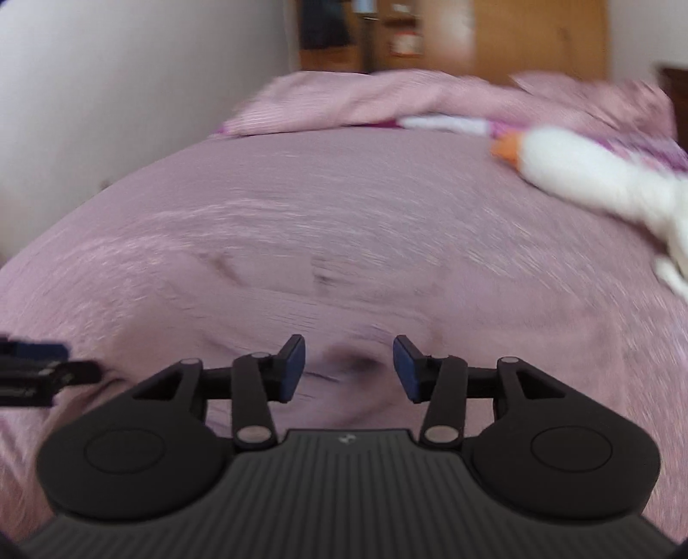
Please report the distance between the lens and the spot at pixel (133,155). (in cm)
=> The camera is 155.1 cm from the spot at pixel (133,155).
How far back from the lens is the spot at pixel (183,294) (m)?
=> 0.283 m, roughly.
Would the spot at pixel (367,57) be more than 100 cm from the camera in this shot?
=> yep
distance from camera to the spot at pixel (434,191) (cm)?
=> 48.5 cm.
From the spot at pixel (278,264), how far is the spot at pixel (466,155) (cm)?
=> 52.9 cm or so.
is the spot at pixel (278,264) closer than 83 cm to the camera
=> yep
